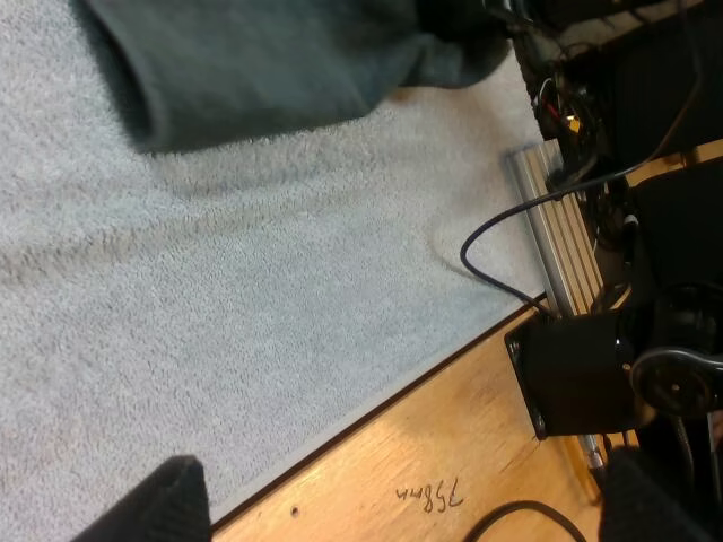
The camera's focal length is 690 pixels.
depth of the point at (577, 312) ... 24in
direct distance the point at (462, 422)–the point at (116, 184) ... 11in
proximity winner the point at (244, 209) vs the point at (559, 155) ... the point at (244, 209)
distance from camera to the point at (462, 422) ... 19in
depth at the point at (38, 438) ... 11in
sensor-to-point at (231, 66) distance ... 15in
